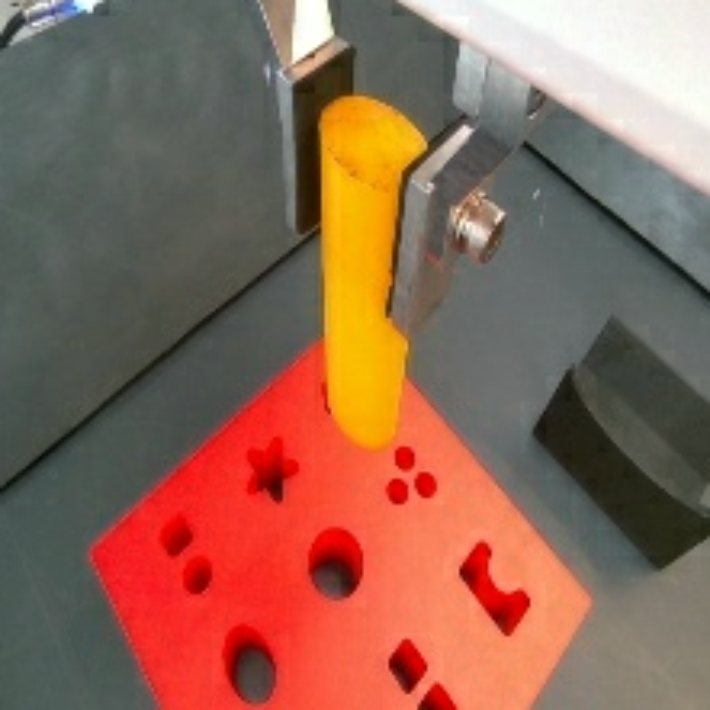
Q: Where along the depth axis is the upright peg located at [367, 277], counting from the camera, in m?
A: Estimated at 0.148 metres.
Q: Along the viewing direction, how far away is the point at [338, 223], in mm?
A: Approximately 142 millimetres.
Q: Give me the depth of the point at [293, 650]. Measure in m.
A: Roughly 0.298 metres.
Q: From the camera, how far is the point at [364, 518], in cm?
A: I'd say 33.8 centimetres.
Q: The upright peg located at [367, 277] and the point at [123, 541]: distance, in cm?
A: My estimate is 25.2 centimetres.
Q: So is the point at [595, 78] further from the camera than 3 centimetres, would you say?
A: Yes
